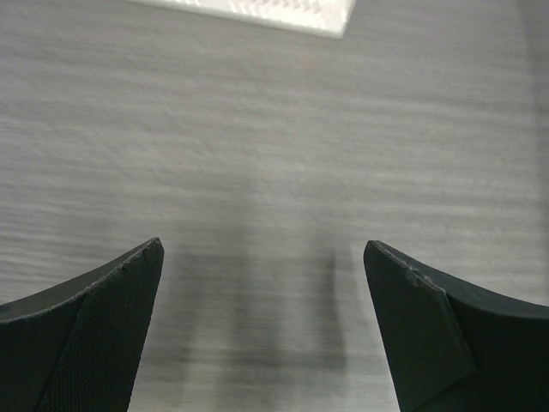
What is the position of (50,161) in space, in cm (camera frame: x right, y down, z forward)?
(-12.0, -2.4, 17.7)

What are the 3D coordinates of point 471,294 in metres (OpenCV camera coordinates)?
(0.051, 0.023, 0.087)

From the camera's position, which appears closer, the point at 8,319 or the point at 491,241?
the point at 8,319

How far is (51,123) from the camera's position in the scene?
7.24 inches

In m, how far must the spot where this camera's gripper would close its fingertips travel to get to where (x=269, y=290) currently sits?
0.03

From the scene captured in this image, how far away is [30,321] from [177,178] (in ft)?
0.40

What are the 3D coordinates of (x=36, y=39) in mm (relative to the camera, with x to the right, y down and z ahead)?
(-143, -100, 199)

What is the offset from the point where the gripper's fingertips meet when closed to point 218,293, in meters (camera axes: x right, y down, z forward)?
(-0.025, 0.023, 0.015)

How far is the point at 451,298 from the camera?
0.278ft

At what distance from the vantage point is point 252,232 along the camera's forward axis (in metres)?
0.17

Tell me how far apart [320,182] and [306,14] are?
0.11m

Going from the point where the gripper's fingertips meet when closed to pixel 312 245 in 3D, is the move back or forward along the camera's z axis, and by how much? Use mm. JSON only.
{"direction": "forward", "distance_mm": 27}

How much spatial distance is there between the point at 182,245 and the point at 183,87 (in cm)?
9.5

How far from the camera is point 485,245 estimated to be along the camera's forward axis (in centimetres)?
18.5

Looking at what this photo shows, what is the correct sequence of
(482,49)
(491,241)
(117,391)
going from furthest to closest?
1. (482,49)
2. (491,241)
3. (117,391)

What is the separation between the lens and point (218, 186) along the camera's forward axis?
181 millimetres

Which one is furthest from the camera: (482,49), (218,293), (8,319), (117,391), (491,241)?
(482,49)

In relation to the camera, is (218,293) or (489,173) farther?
(489,173)

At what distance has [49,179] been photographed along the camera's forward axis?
174mm

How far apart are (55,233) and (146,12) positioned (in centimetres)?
14.7

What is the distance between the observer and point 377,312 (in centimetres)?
13.7

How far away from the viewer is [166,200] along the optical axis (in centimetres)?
17.7

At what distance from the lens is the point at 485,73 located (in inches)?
8.77

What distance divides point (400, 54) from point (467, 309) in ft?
0.64

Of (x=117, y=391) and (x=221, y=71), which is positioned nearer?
(x=117, y=391)

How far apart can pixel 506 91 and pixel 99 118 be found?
10.02 inches

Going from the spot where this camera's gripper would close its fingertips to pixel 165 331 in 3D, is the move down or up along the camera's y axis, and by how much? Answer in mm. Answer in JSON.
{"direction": "down", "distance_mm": 40}
